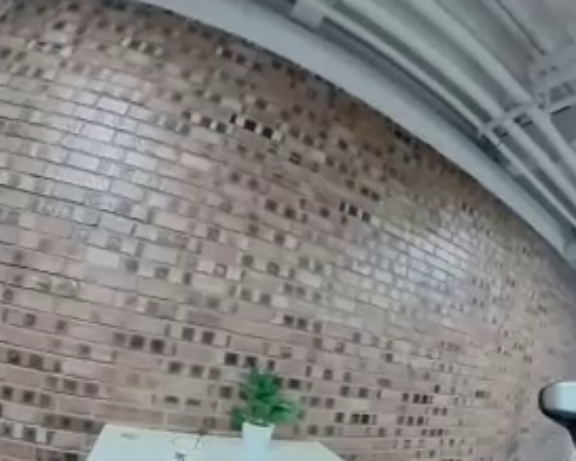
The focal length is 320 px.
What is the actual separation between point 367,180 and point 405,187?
9.40 inches

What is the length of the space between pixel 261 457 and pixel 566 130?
2397mm

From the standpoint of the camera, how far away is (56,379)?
0.867 meters

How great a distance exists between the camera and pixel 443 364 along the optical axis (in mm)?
1434

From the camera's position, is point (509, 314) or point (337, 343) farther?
point (509, 314)

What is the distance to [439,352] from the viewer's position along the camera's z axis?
144.0 cm

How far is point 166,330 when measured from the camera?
1.035 m

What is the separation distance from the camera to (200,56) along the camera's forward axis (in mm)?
1357

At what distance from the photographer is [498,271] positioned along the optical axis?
1.787 m

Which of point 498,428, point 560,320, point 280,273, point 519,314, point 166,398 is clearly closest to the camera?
point 166,398

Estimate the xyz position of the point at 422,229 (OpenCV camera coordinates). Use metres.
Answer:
(0.682, -0.030, 1.580)

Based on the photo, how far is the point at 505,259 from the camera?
1.844 meters

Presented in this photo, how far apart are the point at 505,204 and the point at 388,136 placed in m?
1.058

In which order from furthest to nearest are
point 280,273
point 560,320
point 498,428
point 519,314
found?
point 560,320 → point 519,314 → point 498,428 → point 280,273

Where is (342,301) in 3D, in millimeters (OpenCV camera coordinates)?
(223, 291, 1304)

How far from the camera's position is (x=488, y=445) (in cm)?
143.0

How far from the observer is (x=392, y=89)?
1740 millimetres

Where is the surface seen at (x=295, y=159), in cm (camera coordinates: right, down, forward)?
(2.8, -29.7, 139.4)

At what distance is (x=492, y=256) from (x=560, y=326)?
3.947 ft

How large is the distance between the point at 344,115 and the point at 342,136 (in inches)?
4.84

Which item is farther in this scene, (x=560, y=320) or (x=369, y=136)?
(x=560, y=320)

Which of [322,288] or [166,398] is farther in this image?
[322,288]

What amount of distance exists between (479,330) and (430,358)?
0.449 m
